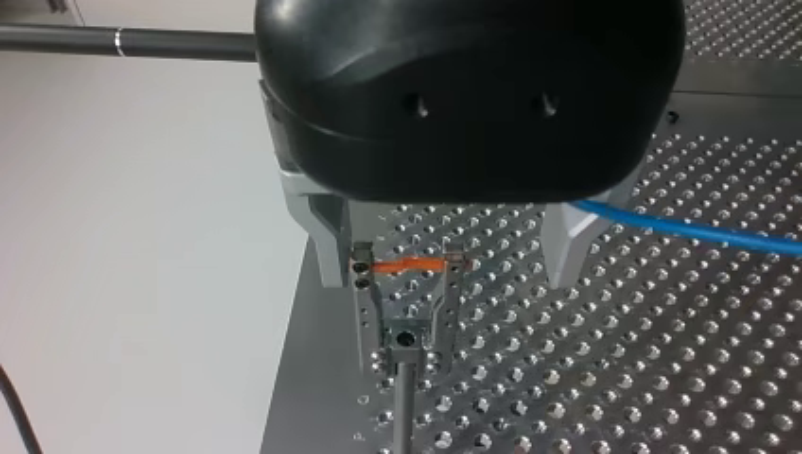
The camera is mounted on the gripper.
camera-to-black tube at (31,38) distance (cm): 61.9
